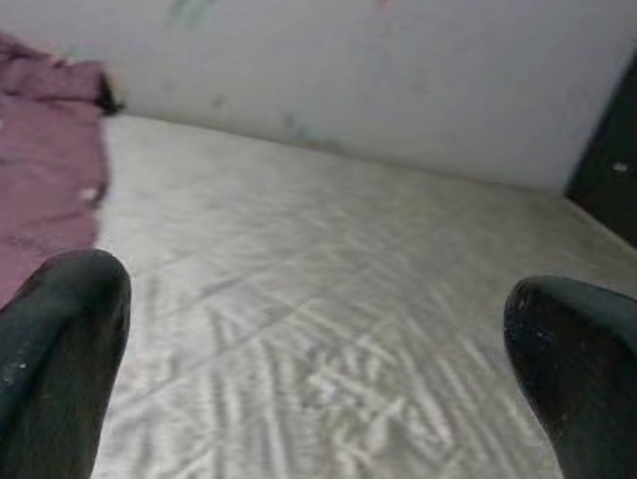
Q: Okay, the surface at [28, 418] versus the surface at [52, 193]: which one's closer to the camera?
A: The surface at [28, 418]
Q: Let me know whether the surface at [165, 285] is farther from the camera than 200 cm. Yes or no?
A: No
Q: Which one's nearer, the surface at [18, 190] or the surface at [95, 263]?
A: The surface at [95, 263]
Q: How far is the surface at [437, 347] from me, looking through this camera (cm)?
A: 87.7 cm
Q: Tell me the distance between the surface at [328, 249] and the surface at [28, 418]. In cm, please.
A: 99.4 cm
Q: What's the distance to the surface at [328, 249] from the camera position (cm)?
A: 105.4 cm
